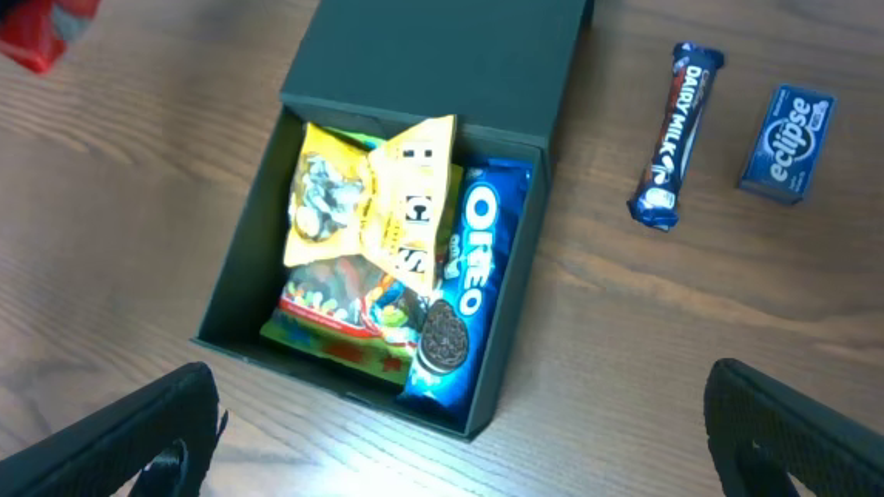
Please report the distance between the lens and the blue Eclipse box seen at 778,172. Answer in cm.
33.3 centimetres
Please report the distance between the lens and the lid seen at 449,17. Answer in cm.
35.6 centimetres
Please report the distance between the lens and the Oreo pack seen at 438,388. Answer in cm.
31.3 centimetres
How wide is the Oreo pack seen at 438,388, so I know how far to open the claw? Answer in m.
0.037 metres
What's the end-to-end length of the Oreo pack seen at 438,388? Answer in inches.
6.7 inches
